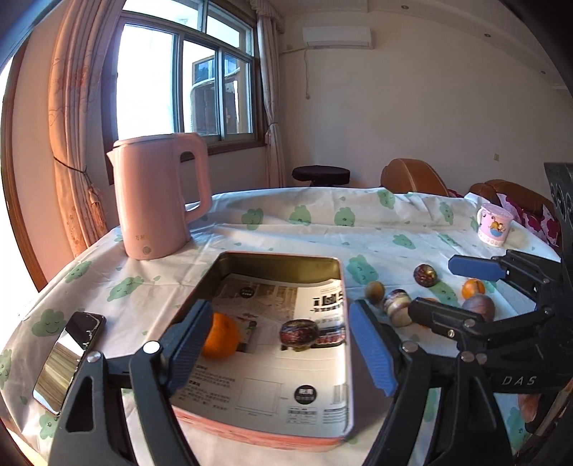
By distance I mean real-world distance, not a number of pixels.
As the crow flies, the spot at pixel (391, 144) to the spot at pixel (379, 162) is 27 cm.
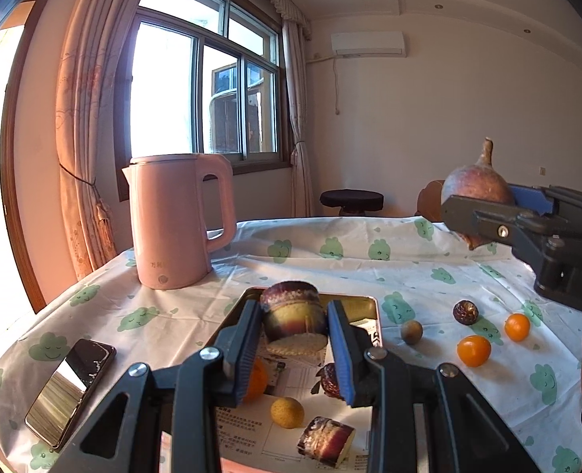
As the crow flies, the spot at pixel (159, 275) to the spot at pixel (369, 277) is 34 cm.
